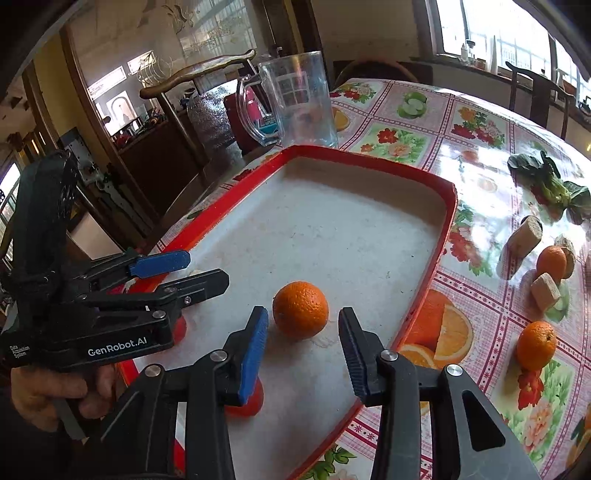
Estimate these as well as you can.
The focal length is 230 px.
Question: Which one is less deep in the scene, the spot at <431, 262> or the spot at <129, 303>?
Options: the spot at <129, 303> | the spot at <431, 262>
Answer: the spot at <129, 303>

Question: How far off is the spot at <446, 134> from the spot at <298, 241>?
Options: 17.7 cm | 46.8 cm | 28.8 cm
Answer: 28.8 cm

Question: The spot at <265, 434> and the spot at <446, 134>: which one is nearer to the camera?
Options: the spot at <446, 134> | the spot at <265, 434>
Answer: the spot at <265, 434>

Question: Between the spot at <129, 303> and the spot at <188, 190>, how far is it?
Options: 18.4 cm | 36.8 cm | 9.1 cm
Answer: 36.8 cm

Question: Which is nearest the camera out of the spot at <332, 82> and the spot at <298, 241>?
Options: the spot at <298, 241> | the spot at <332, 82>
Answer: the spot at <298, 241>

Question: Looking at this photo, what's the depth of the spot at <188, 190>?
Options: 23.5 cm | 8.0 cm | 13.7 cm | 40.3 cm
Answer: 40.3 cm

